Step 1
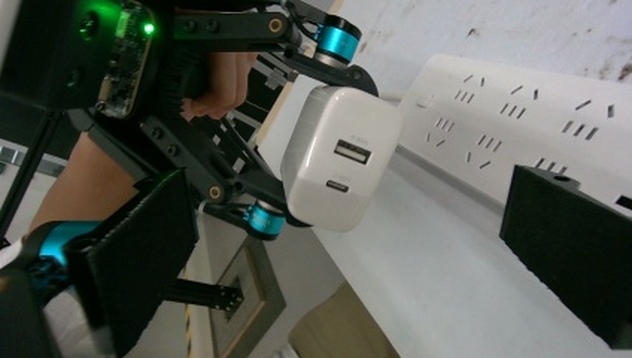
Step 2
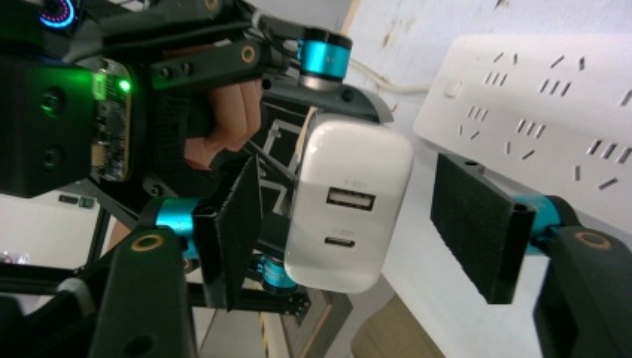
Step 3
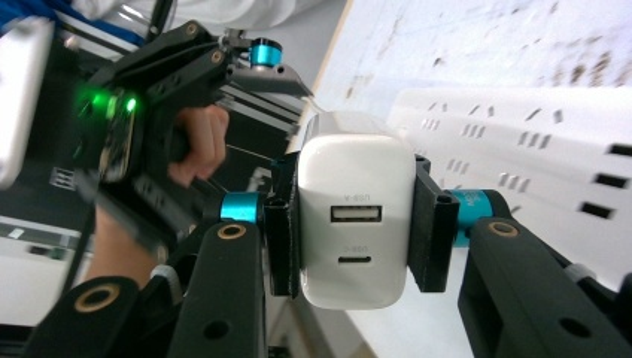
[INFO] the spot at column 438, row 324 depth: 22 centimeters
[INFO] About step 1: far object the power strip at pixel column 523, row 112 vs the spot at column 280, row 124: the spot at column 280, row 124
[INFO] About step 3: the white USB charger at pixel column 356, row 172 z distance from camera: 9 centimeters
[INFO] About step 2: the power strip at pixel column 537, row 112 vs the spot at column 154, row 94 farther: the power strip at pixel column 537, row 112
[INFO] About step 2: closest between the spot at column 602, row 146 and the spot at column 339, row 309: the spot at column 602, row 146
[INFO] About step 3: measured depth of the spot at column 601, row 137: 15 centimeters
